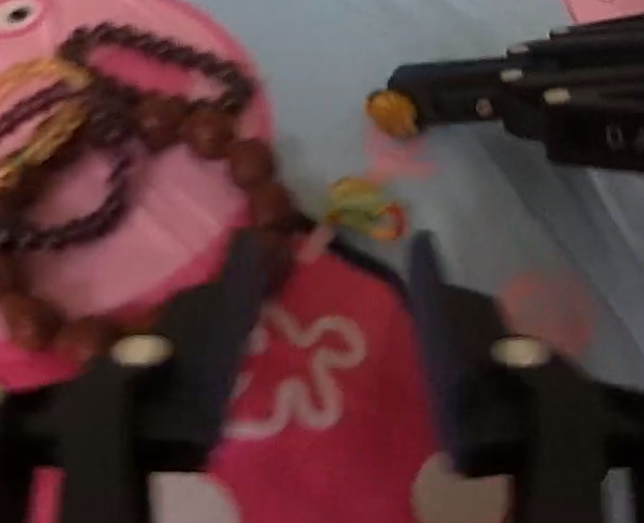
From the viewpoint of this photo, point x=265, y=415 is 5.4 inches away.
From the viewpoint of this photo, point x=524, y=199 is 7.4 inches away.
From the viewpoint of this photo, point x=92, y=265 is 5.8 inches away.
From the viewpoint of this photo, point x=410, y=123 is 7.4 inches away.
